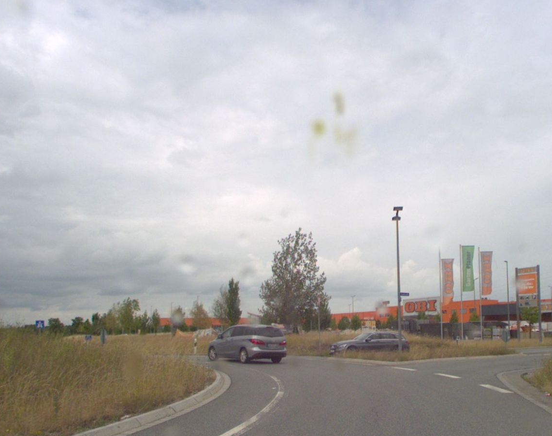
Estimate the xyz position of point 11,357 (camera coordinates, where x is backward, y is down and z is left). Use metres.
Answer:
(-9.89, 2.86, 5.38)

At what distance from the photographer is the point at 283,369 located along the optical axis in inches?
645

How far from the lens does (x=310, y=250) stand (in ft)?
152

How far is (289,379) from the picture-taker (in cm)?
1245

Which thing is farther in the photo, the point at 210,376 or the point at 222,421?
the point at 210,376

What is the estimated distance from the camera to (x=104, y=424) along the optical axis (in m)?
6.44

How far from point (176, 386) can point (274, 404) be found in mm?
2251

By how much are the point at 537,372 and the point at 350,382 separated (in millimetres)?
5278

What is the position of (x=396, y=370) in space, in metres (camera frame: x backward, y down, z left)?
(-14.83, 5.01, -4.05)

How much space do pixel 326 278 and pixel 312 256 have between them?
258cm

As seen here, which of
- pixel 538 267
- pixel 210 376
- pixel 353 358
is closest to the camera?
pixel 210 376

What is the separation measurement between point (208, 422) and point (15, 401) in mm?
3263

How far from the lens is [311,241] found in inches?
1821

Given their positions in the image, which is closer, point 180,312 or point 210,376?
point 210,376

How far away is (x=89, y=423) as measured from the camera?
6.50 metres

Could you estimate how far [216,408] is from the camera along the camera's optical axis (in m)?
8.01

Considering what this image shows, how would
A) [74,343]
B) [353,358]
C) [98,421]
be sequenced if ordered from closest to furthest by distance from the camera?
1. [98,421]
2. [74,343]
3. [353,358]

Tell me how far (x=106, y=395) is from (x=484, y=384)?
8.49 meters

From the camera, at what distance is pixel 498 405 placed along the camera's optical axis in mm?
7779

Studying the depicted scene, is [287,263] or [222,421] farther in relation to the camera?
[287,263]

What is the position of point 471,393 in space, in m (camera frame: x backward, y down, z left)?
(-9.34, 3.71, -4.27)

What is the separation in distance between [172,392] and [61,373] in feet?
7.75

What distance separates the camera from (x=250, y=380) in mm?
12383
